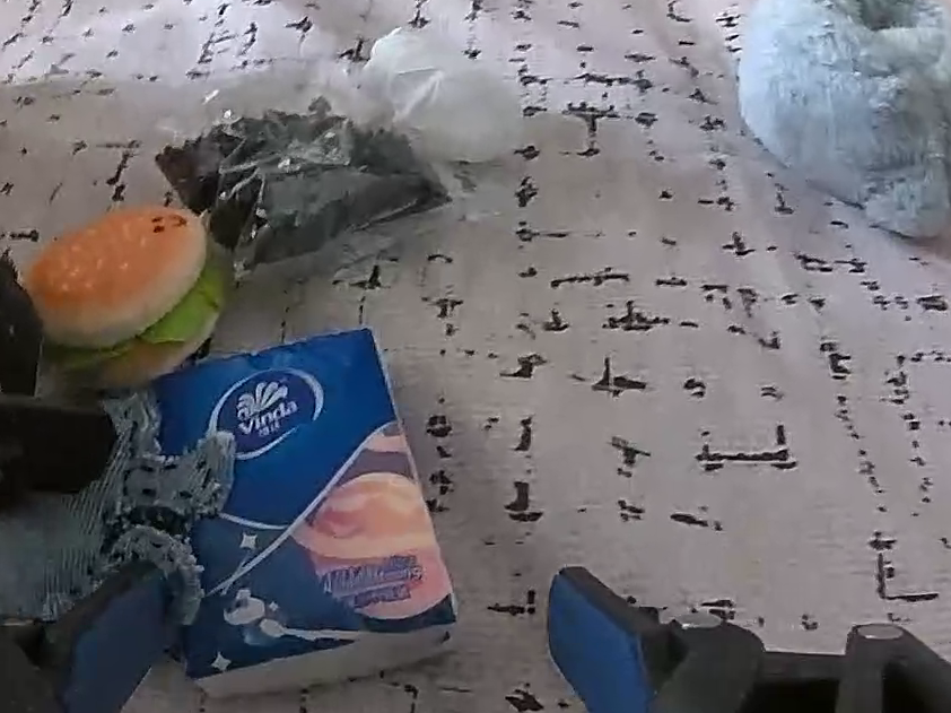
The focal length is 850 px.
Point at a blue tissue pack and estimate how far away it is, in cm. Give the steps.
Pixel: (322, 566)
Opposite edges: (193, 535), (421, 489)
Apparent size = sqrt((421 - 193)**2 + (535 - 489)**2) = 233 px
Real size ~ 4.6 cm
Distance from the camera = focal length * real size / apparent size = 850 * 4.6 / 233 = 16.8 cm
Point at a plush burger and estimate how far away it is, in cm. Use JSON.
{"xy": [128, 290], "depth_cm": 19.3}
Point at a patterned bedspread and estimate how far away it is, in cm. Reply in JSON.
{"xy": [668, 372], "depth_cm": 20.6}
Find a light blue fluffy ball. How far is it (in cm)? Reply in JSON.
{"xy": [862, 81], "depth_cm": 20.6}
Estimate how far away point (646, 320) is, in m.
0.218
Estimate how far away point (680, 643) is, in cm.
9.1
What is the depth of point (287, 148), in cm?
22.4
